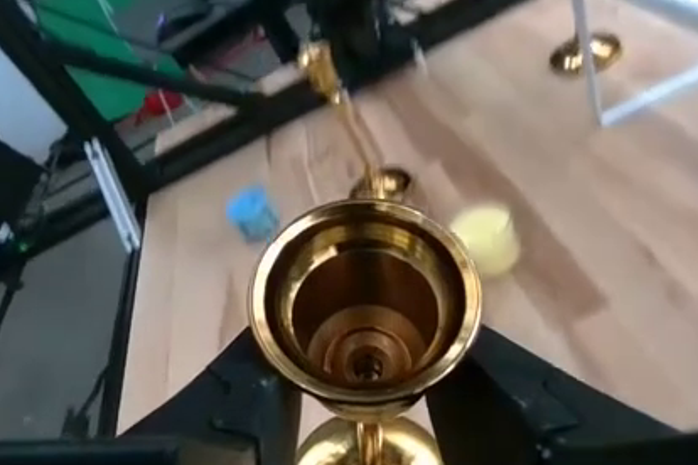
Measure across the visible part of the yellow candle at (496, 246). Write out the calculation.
True size ≈ 5.3 cm
Edges: (472, 208), (510, 267)
Size in pixels = √((510 - 472)² + (267 - 208)²) = 70 px
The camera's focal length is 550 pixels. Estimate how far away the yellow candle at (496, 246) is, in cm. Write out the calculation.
Depth = focal length × true size / size in pixels = 550 × 5.3 / 70 = 41.6 cm
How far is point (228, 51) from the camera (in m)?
1.130
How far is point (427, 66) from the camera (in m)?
0.687
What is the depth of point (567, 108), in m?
0.517
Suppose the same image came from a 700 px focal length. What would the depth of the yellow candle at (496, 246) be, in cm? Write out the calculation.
Depth = focal length × true size / size in pixels = 700 × 5.3 / 70 = 53.0 cm
